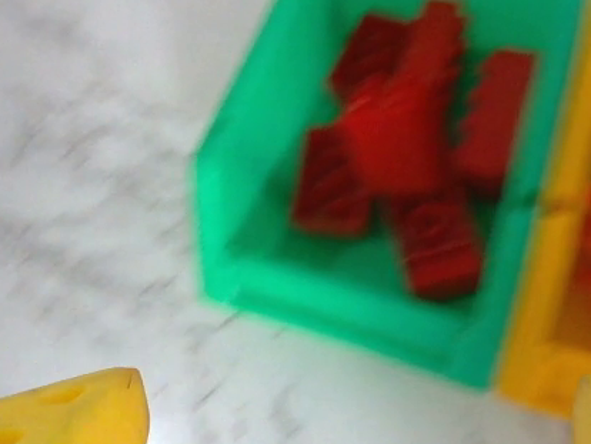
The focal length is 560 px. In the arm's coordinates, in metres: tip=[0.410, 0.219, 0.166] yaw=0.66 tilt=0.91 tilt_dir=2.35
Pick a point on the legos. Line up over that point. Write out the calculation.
Legos: at (400, 143)
Where the gripper would land: (420, 441)
Error right in the image ≈ 0.000 m
Error up in the image ≈ 0.106 m
Image right, in the arm's axes = (cos(yaw), sin(yaw)) = (cos(0.66), sin(0.66)) = (0.790, 0.613)
Image up, in the arm's axes = (-sin(yaw), cos(yaw)) = (-0.613, 0.790)
Move = error right × image right + error up × image up = 0.000 × (0.790, 0.613) + 0.106 × (-0.613, 0.790) = (-0.065, 0.084) m
New position = tip + move = (0.410, 0.219) + (-0.065, 0.084) = (0.345, 0.303) m
Distance to move = √((-0.065)² + 0.084²) = 0.106 m
Lined up before moving (within 0.02 m)? 0.106 ≥ 0.02, so no
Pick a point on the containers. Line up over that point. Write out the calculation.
Containers: at (231, 212)
Where the gripper would land: (420, 441)
Error right in the image ≈ -0.066 m
Error up in the image ≈ 0.079 m
Image right, in the arm's axes = (cos(yaw), sin(yaw)) = (cos(0.66), sin(0.66)) = (0.790, 0.613)
Image up, in the arm's axes = (-sin(yaw), cos(yaw)) = (-0.613, 0.790)
Move = error right × image right + error up × image up = -0.066 × (0.790, 0.613) + 0.079 × (-0.613, 0.790) = (-0.101, 0.022) m
New position = tip + move = (0.410, 0.219) + (-0.101, 0.022) = (0.309, 0.241) m
Distance to move = √((-0.101)² + 0.022²) = 0.103 m
Lined up before moving (within 0.02 m)? 0.103 ≥ 0.02, so no
